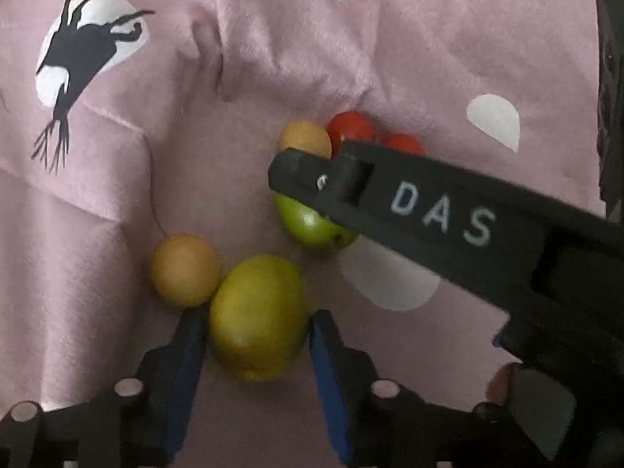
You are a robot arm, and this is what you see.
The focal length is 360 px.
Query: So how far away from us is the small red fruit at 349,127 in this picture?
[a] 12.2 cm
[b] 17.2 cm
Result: [b]
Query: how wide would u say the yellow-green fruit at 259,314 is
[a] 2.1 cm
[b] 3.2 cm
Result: [b]
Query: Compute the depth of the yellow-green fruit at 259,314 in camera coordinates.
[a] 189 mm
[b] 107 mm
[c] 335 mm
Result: [b]
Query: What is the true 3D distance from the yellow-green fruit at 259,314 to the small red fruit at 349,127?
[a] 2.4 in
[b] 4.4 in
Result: [b]
